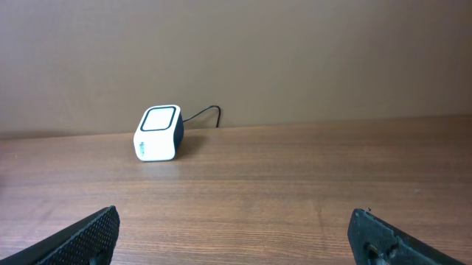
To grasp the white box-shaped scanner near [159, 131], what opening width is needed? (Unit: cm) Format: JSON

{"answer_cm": 10.4}

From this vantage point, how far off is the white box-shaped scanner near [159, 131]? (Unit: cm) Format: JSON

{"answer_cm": 50.4}

